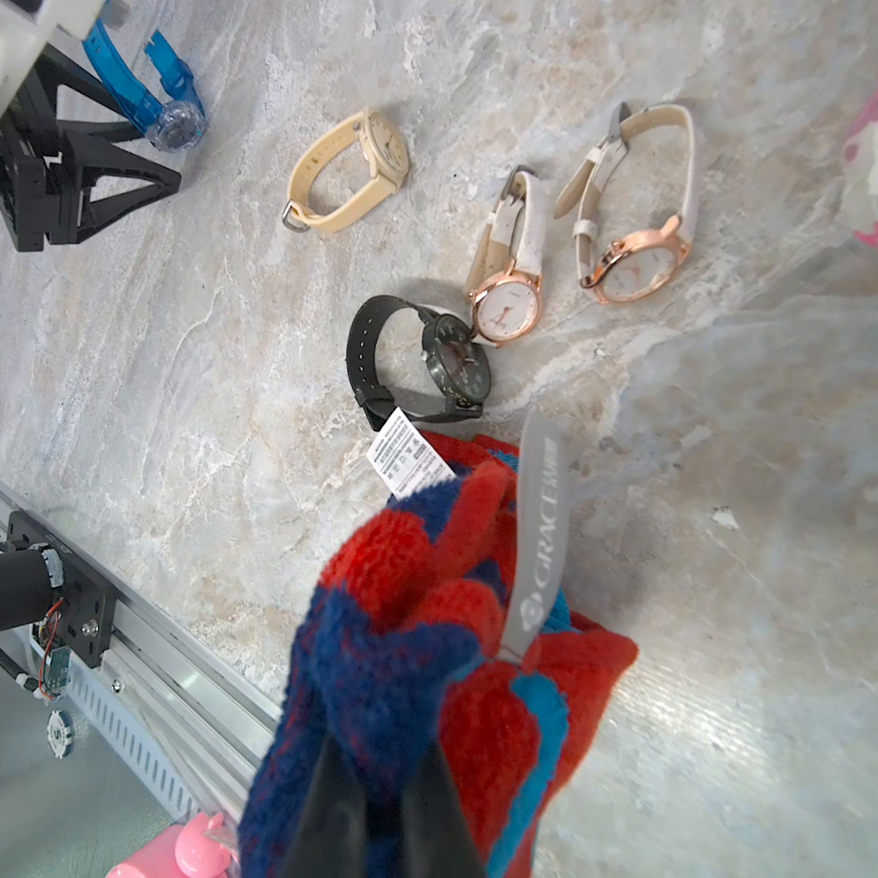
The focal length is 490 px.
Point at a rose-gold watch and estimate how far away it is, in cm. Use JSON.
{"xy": [644, 257], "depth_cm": 18.2}
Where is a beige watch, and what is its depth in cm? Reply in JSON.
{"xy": [366, 126], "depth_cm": 24.0}
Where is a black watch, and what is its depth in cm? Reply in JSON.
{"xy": [454, 358], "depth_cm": 21.6}
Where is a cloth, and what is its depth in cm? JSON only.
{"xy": [396, 681], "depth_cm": 7.3}
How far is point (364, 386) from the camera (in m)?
0.26
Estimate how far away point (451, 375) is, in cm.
21.0
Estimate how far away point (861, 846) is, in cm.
16.1
